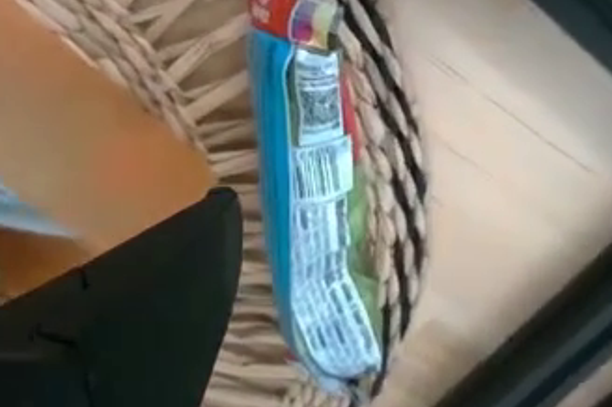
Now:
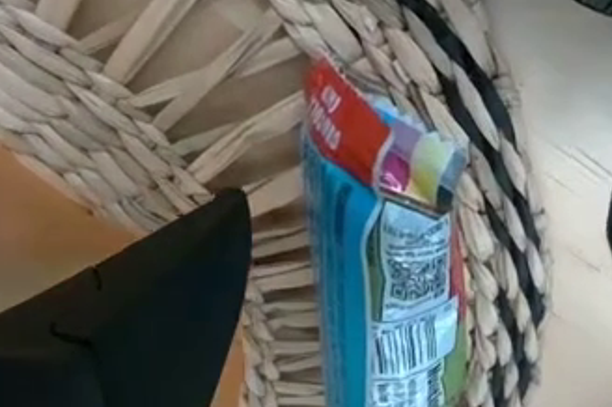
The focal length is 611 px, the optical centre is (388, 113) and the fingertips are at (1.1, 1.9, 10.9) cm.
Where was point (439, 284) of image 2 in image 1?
[335, 116]
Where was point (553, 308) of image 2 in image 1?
[433, 188]
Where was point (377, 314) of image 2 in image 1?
[296, 140]
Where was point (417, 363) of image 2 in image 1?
[326, 191]
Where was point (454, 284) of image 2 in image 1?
[347, 123]
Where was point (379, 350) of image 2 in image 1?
[298, 173]
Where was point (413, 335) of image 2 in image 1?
[321, 163]
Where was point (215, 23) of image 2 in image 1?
out of view
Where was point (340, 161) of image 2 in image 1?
[268, 29]
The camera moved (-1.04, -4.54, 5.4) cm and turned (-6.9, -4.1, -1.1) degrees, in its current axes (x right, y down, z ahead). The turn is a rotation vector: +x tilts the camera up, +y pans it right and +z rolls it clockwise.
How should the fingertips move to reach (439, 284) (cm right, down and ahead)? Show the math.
In image 1: (335, 116)
Lens distortion: small
Without the rotation = (335, 116) rotated by (6.9, 4.1, 1.1) degrees = (379, 42)
Shift in y = 42 − 284 = -242 px
Pixels from centre = 42 − 113 = -71 px
Depth = (focal length × move down − pixels from centre × move ahead) ÷ shift = (611 × (-4.54) − (-71) × 5.4) ÷ (-242) = (-2773.94 − (-383.4)) ÷ (-242) = -2390.54 ÷ (-242) = 9.9 cm
Right of the camera = (x − centre x) × depth ÷ focal length = (439 − 388) × 9.9 ÷ 611 = 0.8 cm
Down from the camera = (y − centre y) × depth ÷ focal length = (284 − 113) × 9.9 ÷ 611 = 2.8 cm
From the fingertips = (right, down, depth) − fingertips = (0.8, 2.8, 9.9) − (1.1, 1.9, 10.9) = (-0.3, 0.9, -1.0) cm
Between the fingers? yes
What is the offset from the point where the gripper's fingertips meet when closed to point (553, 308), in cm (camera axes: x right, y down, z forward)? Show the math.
In image 1: (433, 188)
Lens distortion: small
Without the rotation = (433, 188) rotated by (6.9, 4.1, 1.1) degrees = (476, 116)
Shift in y = 116 − 308 = -192 px
Pixels from centre = 116 − 113 = 3 px
Depth = (focal length × move down − pixels from centre × move ahead) ÷ shift = (611 × (-4.54) − 3 × 5.4) ÷ (-192) = (-2773.94 − 16.2) ÷ (-192) = -2790.14 ÷ (-192) = 14.5 cm
Right of the camera = (x − centre x) × depth ÷ focal length = (553 − 388) × 14.5 ÷ 611 = 3.9 cm
Down from the camera = (y − centre y) × depth ÷ focal length = (308 − 113) × 14.5 ÷ 611 = 4.6 cm
From the fingertips = (right, down, depth) − fingertips = (3.9, 4.6, 14.5) − (1.1, 1.9, 10.9) = (2.8, 2.7, 3.6) cm
Between the fingers? no
